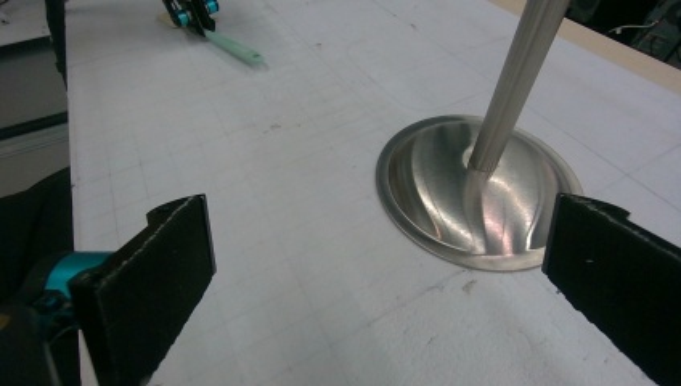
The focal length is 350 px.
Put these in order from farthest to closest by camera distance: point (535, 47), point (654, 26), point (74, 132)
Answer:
point (654, 26) > point (74, 132) > point (535, 47)

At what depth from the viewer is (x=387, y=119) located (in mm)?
307

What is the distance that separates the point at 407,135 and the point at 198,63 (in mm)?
243

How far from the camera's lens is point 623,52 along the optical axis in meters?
0.404

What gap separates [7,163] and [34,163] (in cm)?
9.4

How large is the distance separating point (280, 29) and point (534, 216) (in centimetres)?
34.8

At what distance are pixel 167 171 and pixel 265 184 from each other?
0.267ft

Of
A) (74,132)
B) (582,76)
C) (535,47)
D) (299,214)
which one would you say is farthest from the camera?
(582,76)

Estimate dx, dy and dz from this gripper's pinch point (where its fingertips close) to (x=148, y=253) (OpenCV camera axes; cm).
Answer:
(-4.5, 0.5, -4.6)

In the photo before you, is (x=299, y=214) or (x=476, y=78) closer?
(x=299, y=214)

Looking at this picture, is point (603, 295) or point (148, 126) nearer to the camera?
point (603, 295)

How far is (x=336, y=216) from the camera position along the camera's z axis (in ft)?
0.794

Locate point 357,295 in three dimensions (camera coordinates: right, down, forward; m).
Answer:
(0.010, 0.060, 0.205)

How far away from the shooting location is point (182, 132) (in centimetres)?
30.2

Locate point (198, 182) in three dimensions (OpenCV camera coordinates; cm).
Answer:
(-10.8, -0.7, 26.5)

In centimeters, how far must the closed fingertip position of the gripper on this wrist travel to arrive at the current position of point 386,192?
14.0

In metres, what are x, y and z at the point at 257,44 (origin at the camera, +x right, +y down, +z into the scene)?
(-0.095, -0.169, 0.399)

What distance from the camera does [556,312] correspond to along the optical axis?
196 millimetres

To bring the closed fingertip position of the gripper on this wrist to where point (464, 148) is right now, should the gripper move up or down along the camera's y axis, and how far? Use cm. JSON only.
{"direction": "up", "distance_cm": 4.1}

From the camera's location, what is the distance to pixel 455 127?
0.292 m

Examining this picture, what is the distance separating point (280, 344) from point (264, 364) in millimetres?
12

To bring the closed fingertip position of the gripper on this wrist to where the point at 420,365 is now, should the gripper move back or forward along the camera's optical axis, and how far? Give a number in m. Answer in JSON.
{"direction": "forward", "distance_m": 0.068}

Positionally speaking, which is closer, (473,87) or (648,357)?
(648,357)

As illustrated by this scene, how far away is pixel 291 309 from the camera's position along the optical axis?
0.201 metres

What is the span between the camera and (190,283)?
0.263 ft

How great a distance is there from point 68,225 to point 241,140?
262 millimetres

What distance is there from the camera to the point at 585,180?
25.7cm
